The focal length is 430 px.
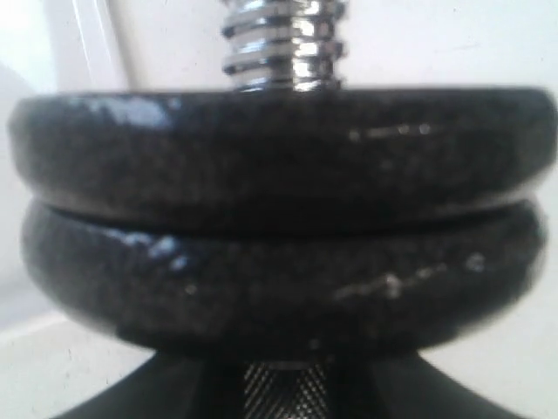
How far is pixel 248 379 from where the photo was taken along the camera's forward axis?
86 millimetres

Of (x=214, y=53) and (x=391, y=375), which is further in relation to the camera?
(x=214, y=53)

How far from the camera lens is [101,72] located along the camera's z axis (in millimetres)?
221

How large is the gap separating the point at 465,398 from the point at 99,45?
226mm

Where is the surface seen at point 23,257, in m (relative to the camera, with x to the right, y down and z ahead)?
(-0.117, 0.031, 0.200)

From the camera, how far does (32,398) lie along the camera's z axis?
0.641 ft

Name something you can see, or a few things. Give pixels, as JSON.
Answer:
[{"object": "black plate", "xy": [279, 148]}]

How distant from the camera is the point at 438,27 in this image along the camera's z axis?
0.647ft

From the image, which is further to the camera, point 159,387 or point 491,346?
point 491,346

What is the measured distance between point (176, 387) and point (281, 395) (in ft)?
0.09

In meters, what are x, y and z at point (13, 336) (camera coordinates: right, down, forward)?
(-0.123, 0.068, 0.201)

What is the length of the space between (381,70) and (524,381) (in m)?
0.14

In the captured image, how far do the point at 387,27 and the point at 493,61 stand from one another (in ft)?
0.16

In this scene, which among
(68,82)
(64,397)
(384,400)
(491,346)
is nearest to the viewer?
(384,400)

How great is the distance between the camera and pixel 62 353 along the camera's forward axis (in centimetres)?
19.7

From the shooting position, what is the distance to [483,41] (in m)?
0.19

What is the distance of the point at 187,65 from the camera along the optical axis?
0.22 meters

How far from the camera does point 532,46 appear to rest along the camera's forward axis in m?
0.19
